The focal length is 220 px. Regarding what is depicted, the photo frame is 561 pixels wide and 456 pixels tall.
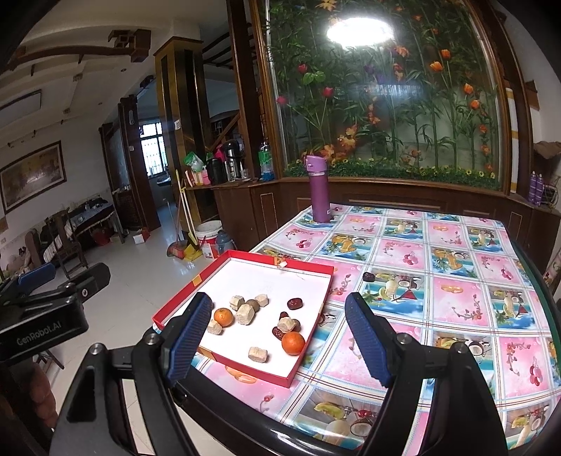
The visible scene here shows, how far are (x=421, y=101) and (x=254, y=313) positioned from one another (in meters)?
1.547

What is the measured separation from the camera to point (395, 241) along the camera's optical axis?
529 mm

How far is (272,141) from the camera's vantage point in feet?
5.120

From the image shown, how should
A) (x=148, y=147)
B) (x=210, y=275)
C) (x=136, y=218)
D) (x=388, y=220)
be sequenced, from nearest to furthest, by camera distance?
(x=210, y=275) < (x=388, y=220) < (x=136, y=218) < (x=148, y=147)

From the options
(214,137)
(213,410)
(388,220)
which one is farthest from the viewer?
(214,137)

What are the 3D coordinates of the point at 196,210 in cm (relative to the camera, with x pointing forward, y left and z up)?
(219.3, 86.8, 28.1)

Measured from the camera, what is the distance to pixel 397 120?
3.669ft

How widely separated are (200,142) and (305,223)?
1917 millimetres

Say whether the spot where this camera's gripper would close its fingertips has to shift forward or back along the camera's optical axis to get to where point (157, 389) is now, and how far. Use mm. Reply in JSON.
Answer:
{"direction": "back", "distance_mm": 83}

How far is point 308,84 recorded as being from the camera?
127.2cm

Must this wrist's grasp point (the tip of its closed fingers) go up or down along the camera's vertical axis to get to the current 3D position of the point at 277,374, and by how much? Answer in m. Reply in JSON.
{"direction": "down", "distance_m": 0.147}

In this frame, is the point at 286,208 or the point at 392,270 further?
the point at 286,208

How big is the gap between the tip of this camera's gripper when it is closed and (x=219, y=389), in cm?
21.0

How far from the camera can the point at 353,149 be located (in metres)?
1.357

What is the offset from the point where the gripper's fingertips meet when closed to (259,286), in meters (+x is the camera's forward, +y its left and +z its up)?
(0.301, 0.037, -0.064)

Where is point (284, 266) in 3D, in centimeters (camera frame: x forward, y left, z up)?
(45.6, -1.4, -6.2)

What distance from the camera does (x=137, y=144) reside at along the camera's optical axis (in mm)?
2859

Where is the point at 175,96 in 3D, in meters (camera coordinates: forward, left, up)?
(1.692, 1.048, 1.440)

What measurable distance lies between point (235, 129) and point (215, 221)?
973mm

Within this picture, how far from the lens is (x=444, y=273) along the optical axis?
1.205 ft

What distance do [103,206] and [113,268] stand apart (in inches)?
54.50

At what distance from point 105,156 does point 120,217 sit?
149.2 cm

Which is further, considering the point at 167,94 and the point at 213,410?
the point at 167,94

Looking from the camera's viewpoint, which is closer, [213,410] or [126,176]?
[213,410]

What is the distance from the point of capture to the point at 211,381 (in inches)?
9.50

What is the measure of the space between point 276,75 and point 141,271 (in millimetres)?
2357

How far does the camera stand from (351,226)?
659mm
